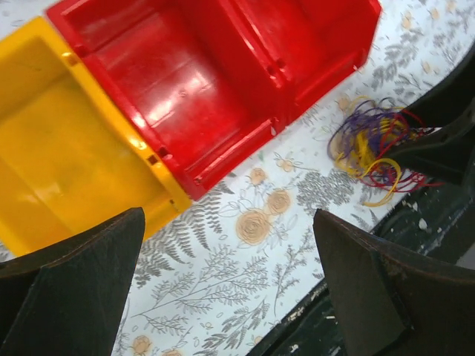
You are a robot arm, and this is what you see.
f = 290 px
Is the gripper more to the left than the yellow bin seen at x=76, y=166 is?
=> no
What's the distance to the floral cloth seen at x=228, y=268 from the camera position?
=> approx. 32.7cm
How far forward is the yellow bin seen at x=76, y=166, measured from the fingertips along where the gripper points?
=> approx. 10.4cm
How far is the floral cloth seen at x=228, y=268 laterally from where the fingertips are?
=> left 0.3cm
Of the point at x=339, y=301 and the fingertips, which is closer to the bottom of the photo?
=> the point at x=339, y=301
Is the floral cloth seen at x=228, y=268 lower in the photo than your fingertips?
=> yes
